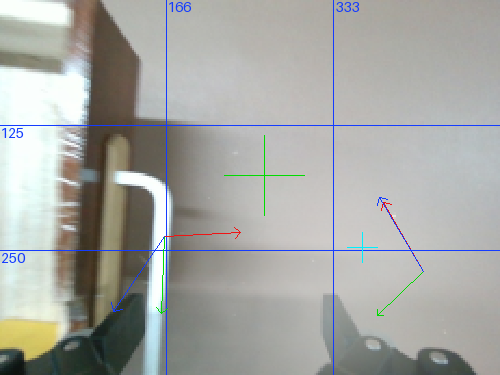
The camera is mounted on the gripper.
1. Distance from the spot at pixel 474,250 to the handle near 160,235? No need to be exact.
34 cm
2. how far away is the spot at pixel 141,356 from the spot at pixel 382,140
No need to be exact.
35 cm
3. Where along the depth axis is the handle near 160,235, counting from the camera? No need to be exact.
18 cm
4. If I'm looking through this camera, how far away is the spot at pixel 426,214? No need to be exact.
33 cm
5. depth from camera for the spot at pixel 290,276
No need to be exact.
33 cm
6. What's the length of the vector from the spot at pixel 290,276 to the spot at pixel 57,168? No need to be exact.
24 cm
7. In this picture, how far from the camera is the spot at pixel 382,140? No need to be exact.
33 cm
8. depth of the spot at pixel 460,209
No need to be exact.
33 cm
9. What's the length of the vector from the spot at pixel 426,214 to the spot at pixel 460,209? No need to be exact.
4 cm
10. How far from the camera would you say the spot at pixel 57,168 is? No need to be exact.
22 cm
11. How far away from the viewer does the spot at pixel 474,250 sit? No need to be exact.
34 cm
